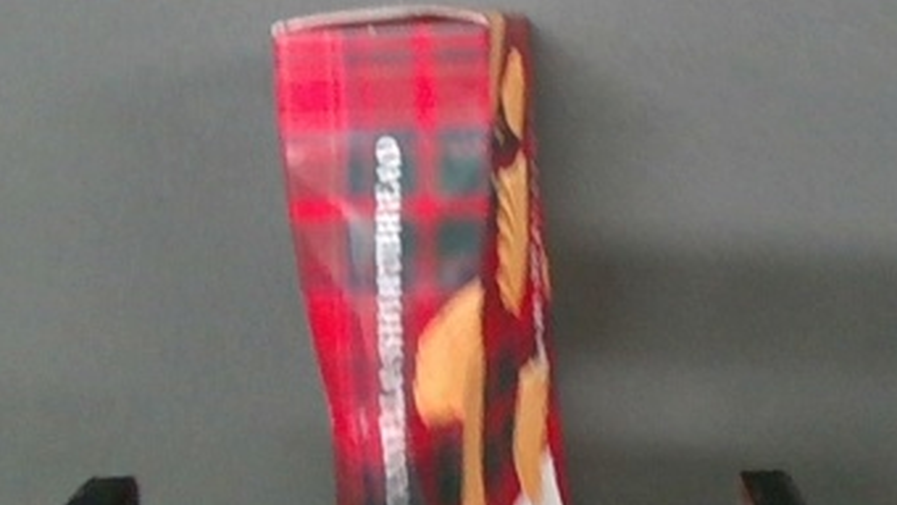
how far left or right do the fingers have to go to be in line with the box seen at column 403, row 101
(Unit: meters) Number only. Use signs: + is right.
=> -0.005
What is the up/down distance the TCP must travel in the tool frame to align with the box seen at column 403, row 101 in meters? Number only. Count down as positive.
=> -0.059
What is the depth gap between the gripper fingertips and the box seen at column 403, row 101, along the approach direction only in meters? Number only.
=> 0.018
